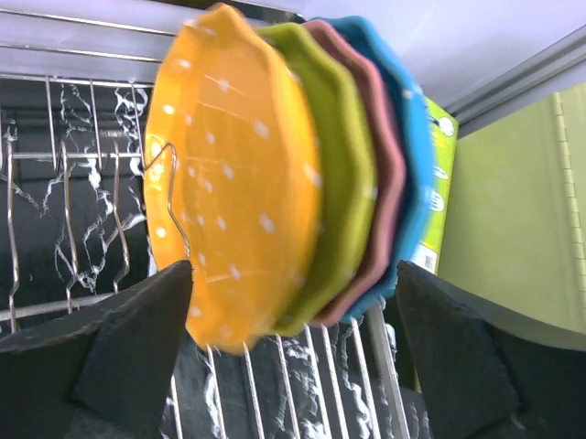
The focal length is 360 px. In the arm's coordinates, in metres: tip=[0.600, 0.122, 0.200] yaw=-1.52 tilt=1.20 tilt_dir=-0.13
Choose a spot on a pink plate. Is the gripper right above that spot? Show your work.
Pink plate: pixel (379, 109)
Where the gripper would land: (255, 283)
Gap right in the image ≈ 0.036 m
Gap up in the image ≈ 0.076 m
Image right, in the arm's axes = (cos(yaw), sin(yaw)) = (cos(-1.52), sin(-1.52)) = (0.051, -0.999)
Image up, in the arm's axes = (-sin(yaw), cos(yaw)) = (0.999, 0.051)
Move = gap right · image right + gap up · image up = 0.036 · (0.051, -0.999) + 0.076 · (0.999, 0.051) = (0.078, -0.032) m
New position = tip + move = (0.600, 0.122) + (0.078, -0.032) = (0.678, 0.090) m
Length of the move = √(0.078² + (-0.032)²) = 0.084 m
Lined up (within 0.02 m)? 0.084 ≥ 0.02, so no
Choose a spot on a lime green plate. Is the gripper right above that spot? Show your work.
Lime green plate: pixel (346, 151)
Where the gripper would land: (255, 283)
Gap right in the image ≈ 0.022 m
Gap up in the image ≈ 0.055 m
Image right, in the arm's axes = (cos(yaw), sin(yaw)) = (cos(-1.52), sin(-1.52)) = (0.051, -0.999)
Image up, in the arm's axes = (-sin(yaw), cos(yaw)) = (0.999, 0.051)
Move = gap right · image right + gap up · image up = 0.022 · (0.051, -0.999) + 0.055 · (0.999, 0.051) = (0.056, -0.019) m
New position = tip + move = (0.600, 0.122) + (0.056, -0.019) = (0.656, 0.103) m
Length of the move = √(0.056² + (-0.019)²) = 0.059 m
Lined up (within 0.02 m)? 0.059 ≥ 0.02, so no
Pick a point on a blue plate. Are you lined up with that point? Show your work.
Blue plate: pixel (407, 100)
Where the gripper would land: (255, 283)
Gap right in the image ≈ 0.046 m
Gap up in the image ≈ 0.078 m
Image right, in the arm's axes = (cos(yaw), sin(yaw)) = (cos(-1.52), sin(-1.52)) = (0.051, -0.999)
Image up, in the arm's axes = (-sin(yaw), cos(yaw)) = (0.999, 0.051)
Move = gap right · image right + gap up · image up = 0.046 · (0.051, -0.999) + 0.078 · (0.999, 0.051) = (0.080, -0.042) m
New position = tip + move = (0.600, 0.122) + (0.080, -0.042) = (0.680, 0.080) m
Length of the move = √(0.080² + (-0.042)²) = 0.090 m
Lined up (within 0.02 m)? 0.090 ≥ 0.02, so no
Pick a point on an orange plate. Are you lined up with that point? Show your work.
Orange plate: pixel (229, 104)
Where the gripper would land: (255, 283)
Gap right in the image ≈ -0.022 m
Gap up in the image ≈ 0.098 m
Image right, in the arm's axes = (cos(yaw), sin(yaw)) = (cos(-1.52), sin(-1.52)) = (0.051, -0.999)
Image up, in the arm's axes = (-sin(yaw), cos(yaw)) = (0.999, 0.051)
Move = gap right · image right + gap up · image up = -0.022 · (0.051, -0.999) + 0.098 · (0.999, 0.051) = (0.097, 0.027) m
New position = tip + move = (0.600, 0.122) + (0.097, 0.027) = (0.697, 0.149) m
Length of the move = √(0.097² + 0.027²) = 0.101 m
Lined up (within 0.02 m)? 0.101 ≥ 0.02, so no
